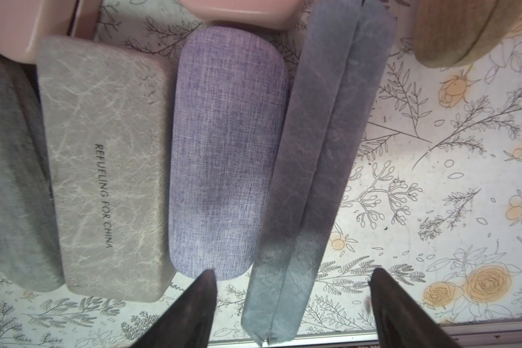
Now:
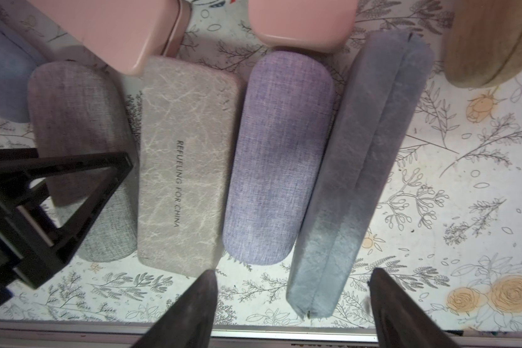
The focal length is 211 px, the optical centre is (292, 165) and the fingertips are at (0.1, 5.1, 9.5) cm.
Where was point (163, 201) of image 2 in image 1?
[88, 218]
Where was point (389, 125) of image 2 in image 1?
[345, 115]
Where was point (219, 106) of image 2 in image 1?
[143, 99]
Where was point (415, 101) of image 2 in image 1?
[374, 84]
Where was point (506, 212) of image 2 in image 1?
[480, 202]
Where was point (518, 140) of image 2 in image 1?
[492, 125]
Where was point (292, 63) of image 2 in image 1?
[231, 41]
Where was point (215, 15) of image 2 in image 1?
out of view
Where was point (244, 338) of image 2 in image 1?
out of view
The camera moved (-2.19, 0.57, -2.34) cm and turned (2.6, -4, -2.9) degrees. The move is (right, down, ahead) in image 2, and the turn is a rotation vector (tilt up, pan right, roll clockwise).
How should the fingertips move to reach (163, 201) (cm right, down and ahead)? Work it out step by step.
Same point in image 1: (88, 218)
Lens distortion: small
Without the rotation = (88, 218) rotated by (-2.6, 4, 2.9) degrees = (110, 215)
Disparity in x = 110 - 163 = -53 px
Pixels from centre = 110 - 292 = -182 px
Depth = (focal length × move right - pixels from centre × move ahead) / disparity = (211 × (-2.19) - (-182) × (-2.34)) / (-53) = (-462.09 - 425.88) / (-53) = -887.97 / (-53) = 16.8 cm
Right of the camera ≈ -10.3 cm
Down from the camera ≈ 2.7 cm
From the fingertips = (right, down, depth) - fingertips = (-10.3, 2.7, 16.8) - (0.1, 5.1, 9.5) = (-10.4, -2.4, 7.3) cm
Between the fingers? no
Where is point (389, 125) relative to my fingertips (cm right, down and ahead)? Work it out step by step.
Same point in image 1: (345, 115)
Lens distortion: small
Without the rotation = (345, 115) rotated by (-2.6, 4, 2.9) degrees = (363, 127)
Disparity in x = 363 - 389 = -26 px
Pixels from centre = 363 - 292 = 71 px
Depth = (focal length × move right - pixels from centre × move ahead) / disparity = (211 × (-2.19) - 71 × (-2.34)) / (-26) = (-462.09 - (-166.14)) / (-26) = -295.95 / (-26) = 11.4 cm
Right of the camera ≈ 5.3 cm
Down from the camera ≈ -2.0 cm
From the fingertips = (right, down, depth) - fingertips = (5.3, -2.0, 11.4) - (0.1, 5.1, 9.5) = (5.2, -7.1, 1.9) cm
Between the fingers? no
